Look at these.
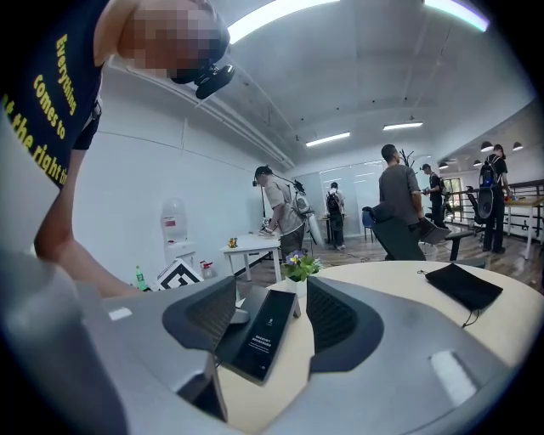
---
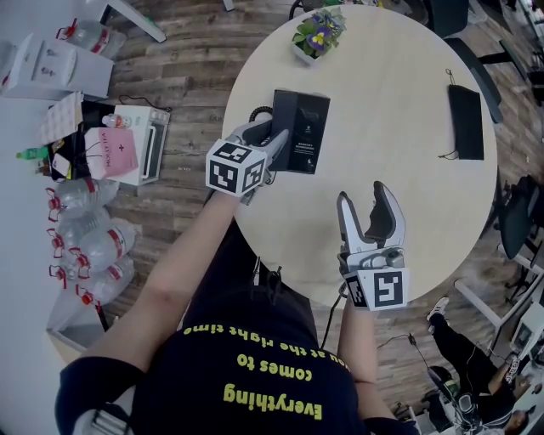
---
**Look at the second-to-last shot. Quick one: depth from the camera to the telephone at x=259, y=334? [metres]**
Approx. 0.20m

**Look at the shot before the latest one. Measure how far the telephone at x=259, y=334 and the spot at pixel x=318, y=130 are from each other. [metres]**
Approx. 4.71m

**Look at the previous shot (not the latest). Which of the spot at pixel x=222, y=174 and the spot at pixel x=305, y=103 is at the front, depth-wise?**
The spot at pixel x=222, y=174

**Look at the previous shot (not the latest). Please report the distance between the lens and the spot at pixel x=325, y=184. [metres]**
Approx. 4.23m

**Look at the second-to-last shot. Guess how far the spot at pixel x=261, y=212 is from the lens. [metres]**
Approx. 3.18m

